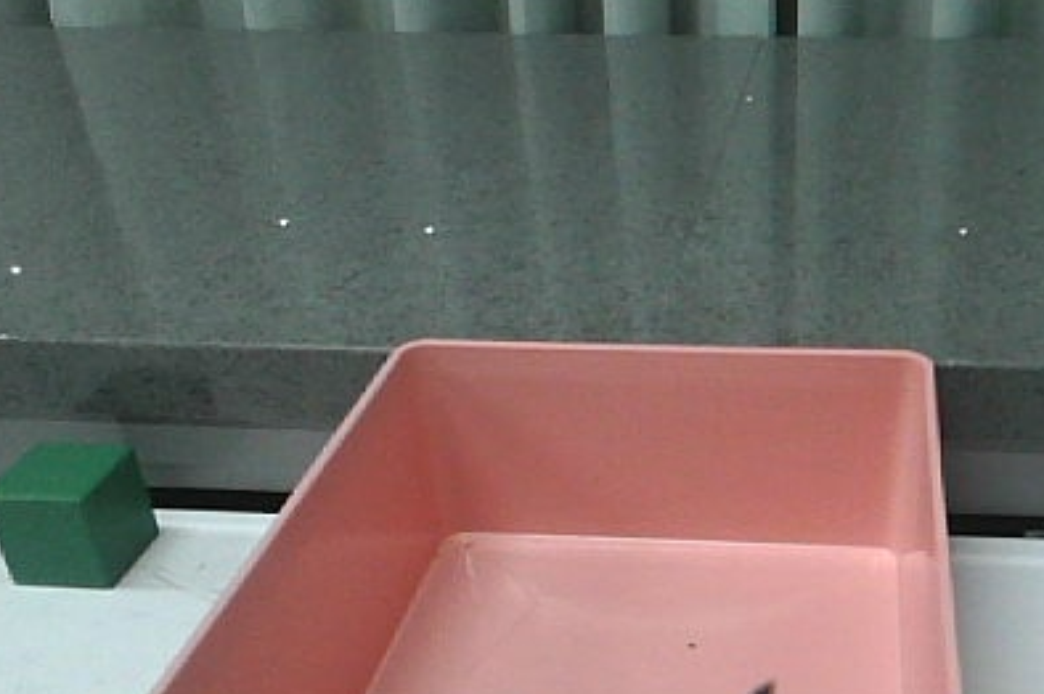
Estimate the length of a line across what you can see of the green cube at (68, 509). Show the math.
Actual size: about 6.6 cm
Opposite edges: (68, 443), (68, 584)
Apparent size = 584 - 443 = 141 px
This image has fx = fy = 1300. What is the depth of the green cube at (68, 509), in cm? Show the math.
Distance = focal length * actual size / apparent size = 1300 * 6.6 / 141 = 60.9 cm
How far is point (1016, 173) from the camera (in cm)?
80.4
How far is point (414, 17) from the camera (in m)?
1.155
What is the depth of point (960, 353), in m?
0.590
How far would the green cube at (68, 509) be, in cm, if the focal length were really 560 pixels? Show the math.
Distance = focal length * actual size / apparent size = 560 * 6.6 / 141 = 26.2 cm
